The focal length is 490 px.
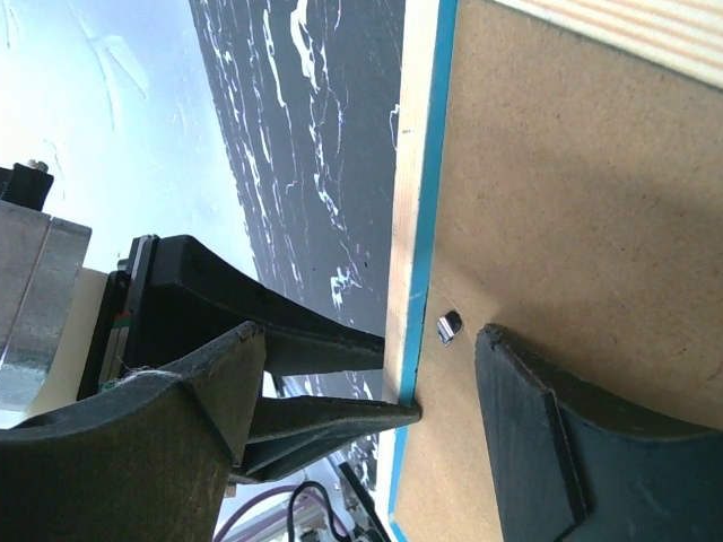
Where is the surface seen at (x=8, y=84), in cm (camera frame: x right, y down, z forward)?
(-28.9, -15.3, 41.7)

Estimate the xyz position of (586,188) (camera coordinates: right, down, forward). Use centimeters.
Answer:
(4.8, -1.8, 10.1)

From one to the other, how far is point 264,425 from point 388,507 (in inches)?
6.72

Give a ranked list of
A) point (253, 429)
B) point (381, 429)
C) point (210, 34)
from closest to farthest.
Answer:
point (253, 429) → point (381, 429) → point (210, 34)

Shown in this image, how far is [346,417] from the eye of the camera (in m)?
0.198

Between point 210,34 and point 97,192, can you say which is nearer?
point 210,34

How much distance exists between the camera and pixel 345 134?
0.759 feet

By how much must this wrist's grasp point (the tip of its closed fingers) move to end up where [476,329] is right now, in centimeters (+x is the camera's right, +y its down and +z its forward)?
(3.6, 0.0, 1.0)

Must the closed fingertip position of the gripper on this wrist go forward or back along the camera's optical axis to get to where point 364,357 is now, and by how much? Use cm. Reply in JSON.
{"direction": "forward", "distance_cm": 7.4}

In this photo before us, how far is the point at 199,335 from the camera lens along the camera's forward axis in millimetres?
197

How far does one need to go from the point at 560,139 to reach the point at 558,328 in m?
0.048

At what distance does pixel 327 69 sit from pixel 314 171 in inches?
2.70

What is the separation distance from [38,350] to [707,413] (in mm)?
143

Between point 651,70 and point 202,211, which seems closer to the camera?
point 651,70

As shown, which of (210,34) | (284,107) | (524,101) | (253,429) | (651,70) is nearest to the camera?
(651,70)

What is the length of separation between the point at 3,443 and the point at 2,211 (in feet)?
0.293

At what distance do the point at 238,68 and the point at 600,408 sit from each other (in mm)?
350

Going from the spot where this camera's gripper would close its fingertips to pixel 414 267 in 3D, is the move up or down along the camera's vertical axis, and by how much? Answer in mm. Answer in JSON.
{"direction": "up", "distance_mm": 21}

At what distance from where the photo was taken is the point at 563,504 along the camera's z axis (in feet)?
0.242

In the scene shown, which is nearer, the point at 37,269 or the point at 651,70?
the point at 651,70

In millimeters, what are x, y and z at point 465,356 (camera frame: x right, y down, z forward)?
(37, 30, 171)

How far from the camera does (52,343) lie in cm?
11.6

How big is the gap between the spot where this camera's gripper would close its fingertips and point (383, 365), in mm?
79

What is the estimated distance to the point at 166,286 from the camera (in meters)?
0.173

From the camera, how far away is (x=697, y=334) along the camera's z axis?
0.088 meters

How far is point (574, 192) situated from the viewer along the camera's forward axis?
104mm

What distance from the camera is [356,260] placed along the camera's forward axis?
26.9cm
